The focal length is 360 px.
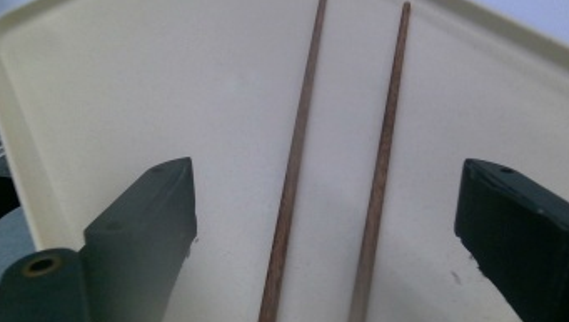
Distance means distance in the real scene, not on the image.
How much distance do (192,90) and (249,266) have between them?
118mm

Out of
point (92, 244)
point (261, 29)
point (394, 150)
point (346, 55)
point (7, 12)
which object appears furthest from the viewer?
point (7, 12)

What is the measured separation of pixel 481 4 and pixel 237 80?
0.153m

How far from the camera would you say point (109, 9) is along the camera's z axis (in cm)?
29.4

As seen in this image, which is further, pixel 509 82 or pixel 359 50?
pixel 359 50

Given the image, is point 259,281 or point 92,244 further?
point 259,281

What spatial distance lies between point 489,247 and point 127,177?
174mm

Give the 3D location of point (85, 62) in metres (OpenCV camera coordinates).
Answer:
(-0.141, -0.070, 0.259)

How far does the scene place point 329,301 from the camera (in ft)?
0.481

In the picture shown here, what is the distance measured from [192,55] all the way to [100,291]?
20.4 cm

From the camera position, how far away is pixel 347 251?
6.15 inches

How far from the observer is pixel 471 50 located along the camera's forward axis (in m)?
0.206

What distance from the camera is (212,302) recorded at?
0.506 feet

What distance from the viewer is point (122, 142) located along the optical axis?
0.693 ft

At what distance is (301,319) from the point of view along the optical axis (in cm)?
14.5

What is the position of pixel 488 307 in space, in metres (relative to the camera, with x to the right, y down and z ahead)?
(0.077, 0.056, 0.135)

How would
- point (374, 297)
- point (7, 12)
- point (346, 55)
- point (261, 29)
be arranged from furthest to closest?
point (7, 12), point (261, 29), point (346, 55), point (374, 297)

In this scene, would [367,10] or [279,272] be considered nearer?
[279,272]

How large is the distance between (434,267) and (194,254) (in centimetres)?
10.4

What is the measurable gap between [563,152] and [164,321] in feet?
0.632

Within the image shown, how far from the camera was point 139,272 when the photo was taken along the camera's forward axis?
0.067 m

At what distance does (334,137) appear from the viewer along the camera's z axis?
18.9 centimetres

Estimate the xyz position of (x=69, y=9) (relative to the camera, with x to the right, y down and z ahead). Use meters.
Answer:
(-0.180, -0.127, 0.303)
